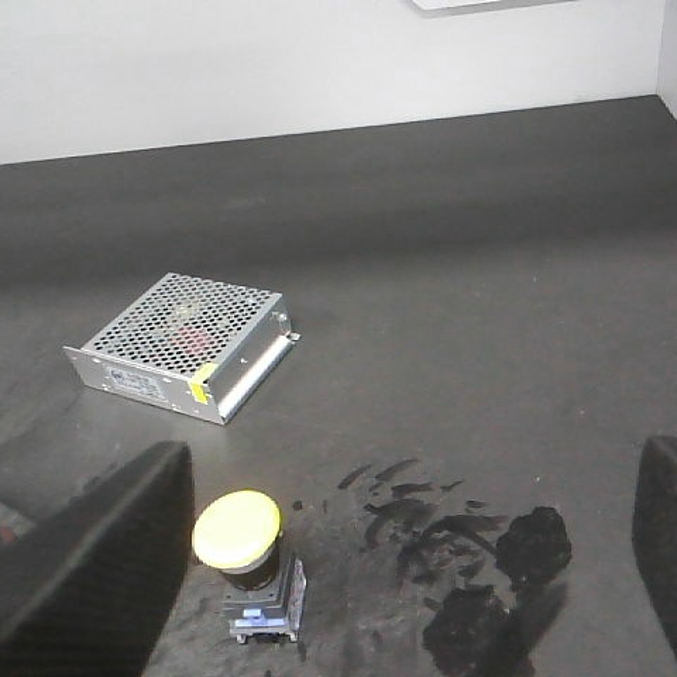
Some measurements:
Q: Compute the lateral displacement of the yellow-capped button from the center of the fingertips.
A: Should be 7.7 centimeters left.
Q: Suppose you drive the end effector forward by 30 centimeters. Would you still come up short of the yellow-capped button?
A: No.
Q: What up/down adjustment of the end effector, in its own frame, centers it on the yellow-capped button?
A: Offset is 13.0 centimeters down.
